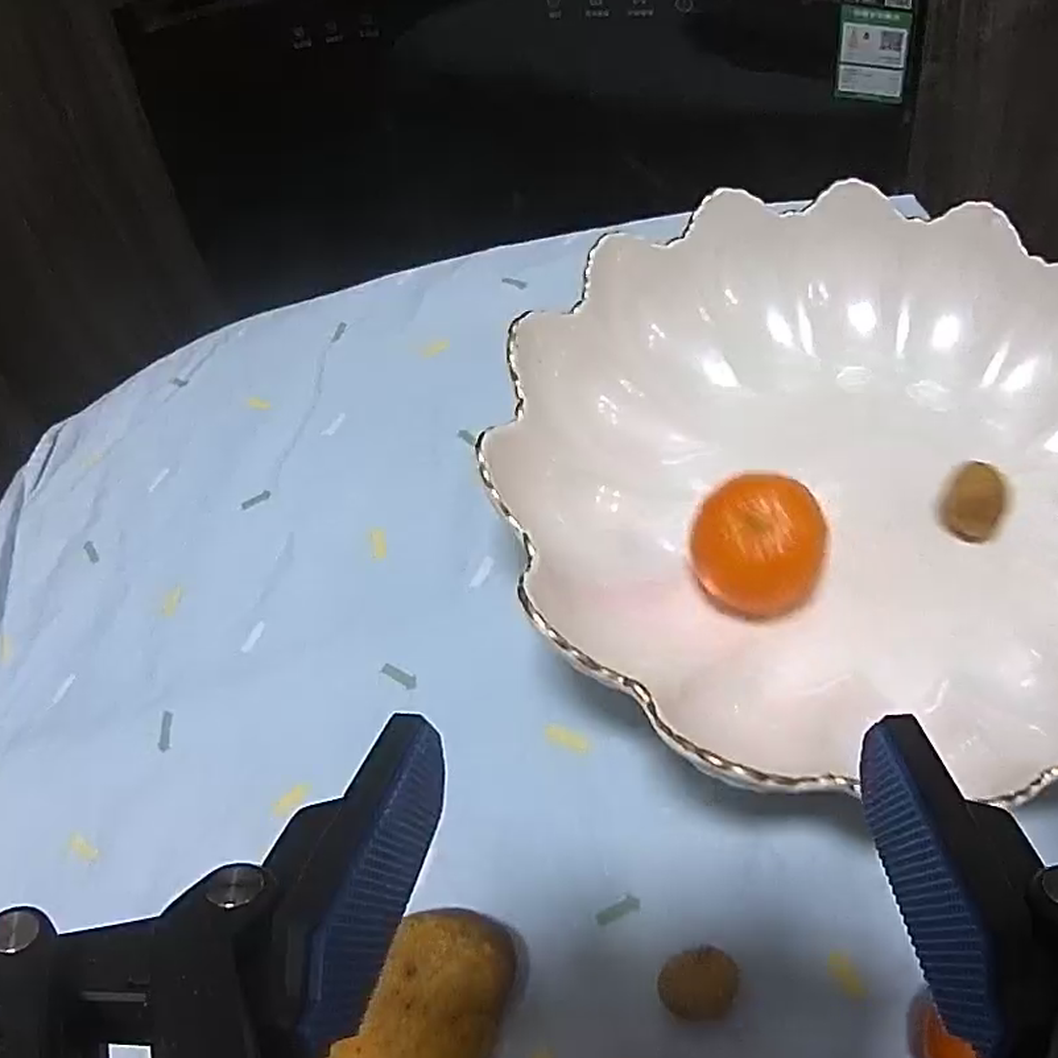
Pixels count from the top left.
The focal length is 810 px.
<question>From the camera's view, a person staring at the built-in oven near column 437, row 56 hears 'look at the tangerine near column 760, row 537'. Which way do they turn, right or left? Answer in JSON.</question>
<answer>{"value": "right"}</answer>
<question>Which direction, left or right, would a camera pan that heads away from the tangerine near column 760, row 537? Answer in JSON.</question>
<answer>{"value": "left"}</answer>
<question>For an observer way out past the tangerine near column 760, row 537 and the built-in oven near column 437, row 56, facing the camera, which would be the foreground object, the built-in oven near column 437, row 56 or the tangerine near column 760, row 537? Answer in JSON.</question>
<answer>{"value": "the built-in oven"}</answer>
